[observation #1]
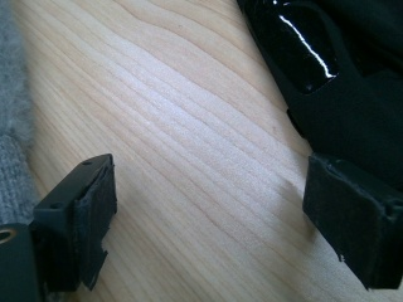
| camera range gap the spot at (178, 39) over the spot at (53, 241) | 8.1cm |
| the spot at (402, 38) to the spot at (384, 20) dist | 1.1cm |
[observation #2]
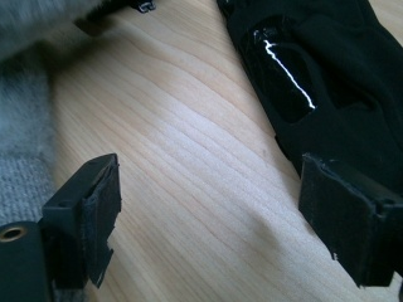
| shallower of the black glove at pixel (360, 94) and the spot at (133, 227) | the spot at (133, 227) |
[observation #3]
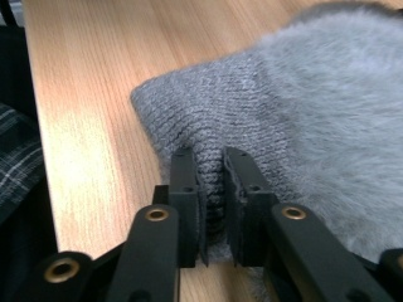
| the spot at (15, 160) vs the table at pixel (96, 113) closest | the table at pixel (96, 113) |
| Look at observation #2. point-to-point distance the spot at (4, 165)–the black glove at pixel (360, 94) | 16.4cm |
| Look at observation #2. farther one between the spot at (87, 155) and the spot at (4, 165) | the spot at (87, 155) |
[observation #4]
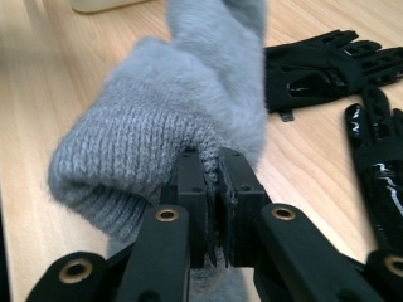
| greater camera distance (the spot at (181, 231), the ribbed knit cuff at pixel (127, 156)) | the ribbed knit cuff at pixel (127, 156) |
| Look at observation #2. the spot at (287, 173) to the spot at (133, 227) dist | 7.7cm |
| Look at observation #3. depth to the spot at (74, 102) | 14.6cm |
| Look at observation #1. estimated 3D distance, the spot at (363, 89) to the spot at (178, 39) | 8.8cm |
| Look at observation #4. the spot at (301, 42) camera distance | 32.6cm |
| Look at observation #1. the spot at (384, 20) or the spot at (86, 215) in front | the spot at (86, 215) |
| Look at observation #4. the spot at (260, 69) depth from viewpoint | 17.5cm |
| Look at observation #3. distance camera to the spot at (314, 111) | 13.0cm |
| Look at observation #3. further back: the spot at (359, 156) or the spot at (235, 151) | the spot at (359, 156) |
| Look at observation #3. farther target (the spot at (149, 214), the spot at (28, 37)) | the spot at (28, 37) |
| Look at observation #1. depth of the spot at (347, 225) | 7.2cm |
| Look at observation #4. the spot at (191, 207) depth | 7.4cm |
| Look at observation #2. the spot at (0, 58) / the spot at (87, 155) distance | 5.6cm |
